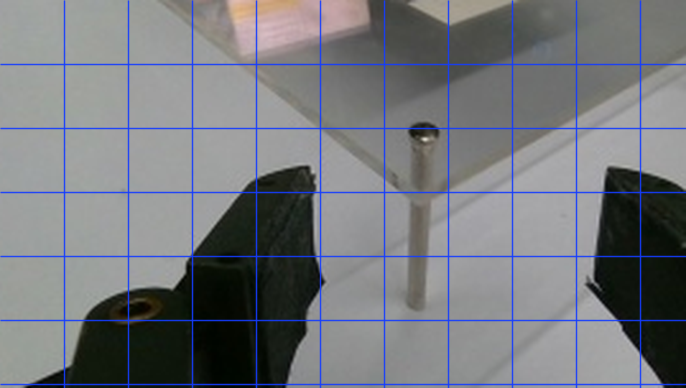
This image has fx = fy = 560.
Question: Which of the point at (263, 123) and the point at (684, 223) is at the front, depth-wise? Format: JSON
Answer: {"result": "point at (684, 223)"}

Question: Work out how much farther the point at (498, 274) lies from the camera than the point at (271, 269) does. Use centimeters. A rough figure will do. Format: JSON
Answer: {"result_cm": 11}

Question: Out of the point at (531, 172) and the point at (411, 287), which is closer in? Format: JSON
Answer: {"result": "point at (411, 287)"}

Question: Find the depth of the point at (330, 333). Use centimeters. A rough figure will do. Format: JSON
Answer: {"result_cm": 17}

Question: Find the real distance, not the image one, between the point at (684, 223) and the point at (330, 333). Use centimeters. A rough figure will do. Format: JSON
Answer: {"result_cm": 12}

